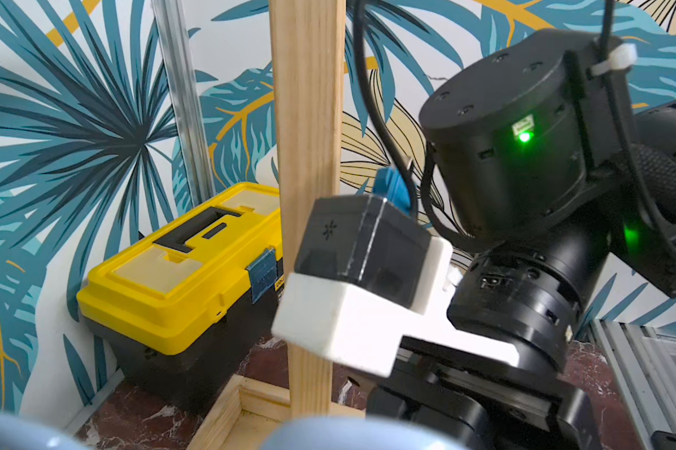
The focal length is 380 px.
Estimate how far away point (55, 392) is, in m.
0.513
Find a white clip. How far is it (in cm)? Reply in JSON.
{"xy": [623, 57], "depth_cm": 14.3}
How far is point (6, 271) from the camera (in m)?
0.435
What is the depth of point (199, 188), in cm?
74.4
